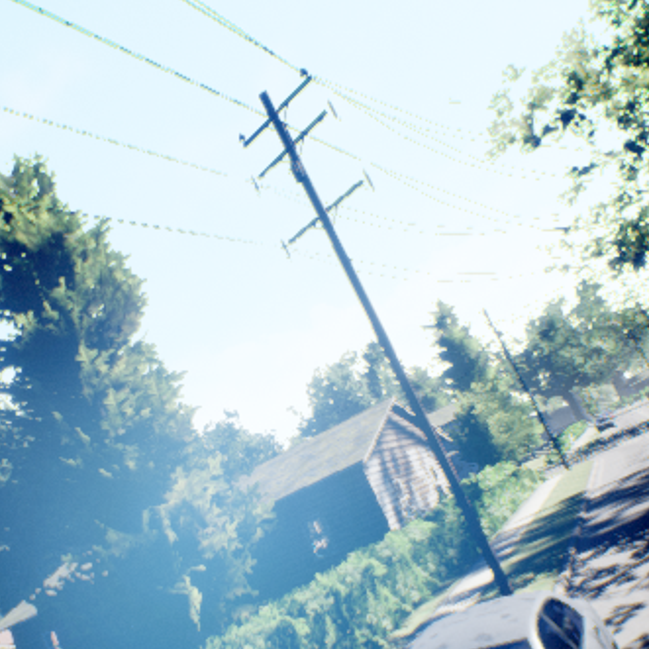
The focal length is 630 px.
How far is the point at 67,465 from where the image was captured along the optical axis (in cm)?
1835

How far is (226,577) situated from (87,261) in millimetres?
13007

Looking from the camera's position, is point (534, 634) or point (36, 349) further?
point (36, 349)

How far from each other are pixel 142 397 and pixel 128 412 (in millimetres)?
1752

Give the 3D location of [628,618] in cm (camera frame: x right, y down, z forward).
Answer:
(463, 458, 969)

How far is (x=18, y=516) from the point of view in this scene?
136 ft

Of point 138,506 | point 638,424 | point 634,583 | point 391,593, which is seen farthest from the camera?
point 638,424

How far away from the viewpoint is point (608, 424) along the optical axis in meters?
76.3

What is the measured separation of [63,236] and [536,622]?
20765 mm

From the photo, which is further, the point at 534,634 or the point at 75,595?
the point at 75,595

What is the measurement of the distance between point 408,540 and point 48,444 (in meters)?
12.2

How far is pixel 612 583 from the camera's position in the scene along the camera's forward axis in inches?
472

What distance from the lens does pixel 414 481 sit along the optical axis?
25.4 meters

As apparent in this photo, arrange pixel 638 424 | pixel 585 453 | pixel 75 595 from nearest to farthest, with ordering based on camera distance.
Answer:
pixel 75 595
pixel 585 453
pixel 638 424

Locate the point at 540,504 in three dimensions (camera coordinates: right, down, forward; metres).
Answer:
(9.53, 8.30, 28.65)

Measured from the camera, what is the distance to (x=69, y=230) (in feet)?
75.4

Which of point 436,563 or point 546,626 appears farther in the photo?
point 436,563

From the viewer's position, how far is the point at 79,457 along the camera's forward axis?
62.2 feet

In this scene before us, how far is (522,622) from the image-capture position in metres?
5.75

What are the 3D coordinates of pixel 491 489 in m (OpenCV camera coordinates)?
(7.48, 7.73, 29.06)

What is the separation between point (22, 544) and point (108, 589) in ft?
86.2

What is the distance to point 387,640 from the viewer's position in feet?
47.1

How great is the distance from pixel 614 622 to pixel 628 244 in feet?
209
